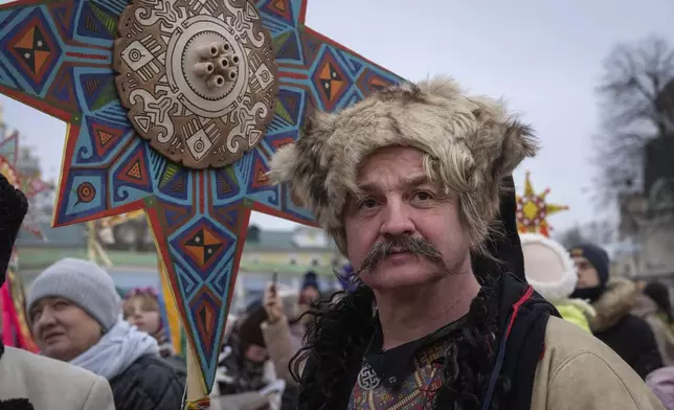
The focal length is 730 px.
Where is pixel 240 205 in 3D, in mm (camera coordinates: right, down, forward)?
(-316, 2, 2391)

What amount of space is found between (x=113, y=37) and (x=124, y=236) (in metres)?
21.6

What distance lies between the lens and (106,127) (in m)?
2.13

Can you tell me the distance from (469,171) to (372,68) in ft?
3.31

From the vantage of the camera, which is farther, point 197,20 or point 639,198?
point 639,198

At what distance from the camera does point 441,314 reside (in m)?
1.81

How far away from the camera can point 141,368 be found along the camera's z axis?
10.2 feet

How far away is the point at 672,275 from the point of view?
2592cm

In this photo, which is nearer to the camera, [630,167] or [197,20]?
[197,20]

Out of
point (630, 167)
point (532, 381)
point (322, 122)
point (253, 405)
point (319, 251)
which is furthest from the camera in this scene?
point (319, 251)

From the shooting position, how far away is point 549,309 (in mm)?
1733

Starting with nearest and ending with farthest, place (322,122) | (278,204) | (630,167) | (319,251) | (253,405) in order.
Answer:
(322,122) → (278,204) → (253,405) → (630,167) → (319,251)

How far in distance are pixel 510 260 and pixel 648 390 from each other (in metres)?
0.58

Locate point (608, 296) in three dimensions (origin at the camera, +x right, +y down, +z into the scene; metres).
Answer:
(1.67, 0.56, 4.49)

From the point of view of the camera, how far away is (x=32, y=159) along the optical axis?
299 inches

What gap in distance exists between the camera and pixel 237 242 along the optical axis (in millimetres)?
2377

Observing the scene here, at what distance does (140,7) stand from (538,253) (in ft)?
7.50

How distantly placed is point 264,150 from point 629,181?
90.5 feet

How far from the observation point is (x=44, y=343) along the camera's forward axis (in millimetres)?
3160

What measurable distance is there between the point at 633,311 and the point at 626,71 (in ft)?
77.4

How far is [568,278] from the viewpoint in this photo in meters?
3.48

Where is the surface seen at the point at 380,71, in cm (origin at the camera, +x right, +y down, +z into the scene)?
(16, -49, 268)
